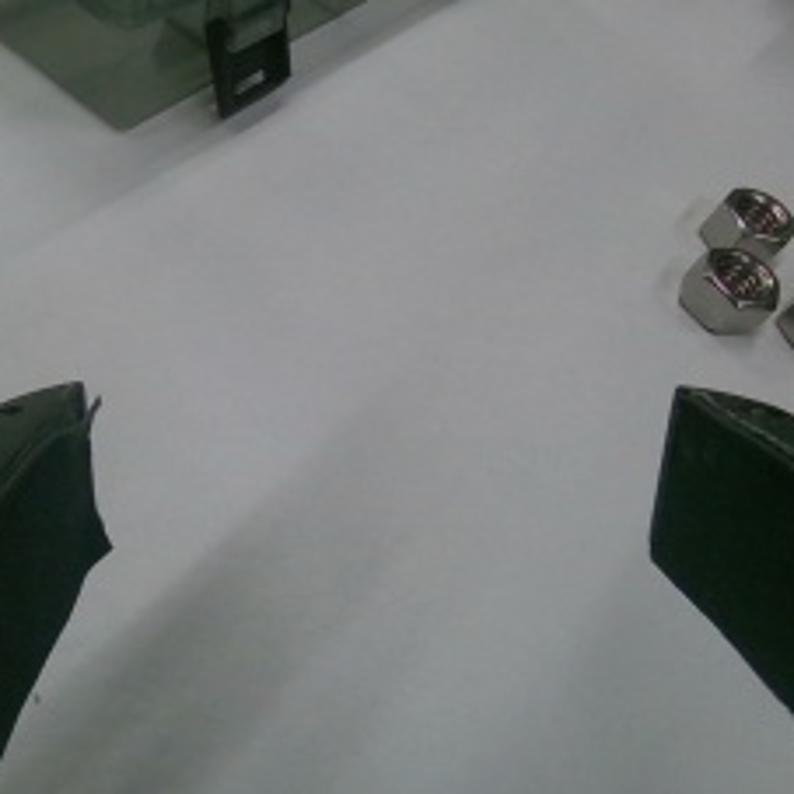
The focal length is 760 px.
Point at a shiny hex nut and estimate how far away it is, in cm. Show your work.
Location: (746, 225)
Opposite edges: (712, 213), (793, 233)
Apparent span = √((793 - 712)² + (233 - 213)²) = 83 px
True span ≈ 2.2 cm
Distance from the camera = focal length · true span / apparent span = 760 · 2.2 / 83 = 20.1 cm
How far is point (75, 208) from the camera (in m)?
0.185
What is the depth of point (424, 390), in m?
0.176
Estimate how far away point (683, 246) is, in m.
0.220
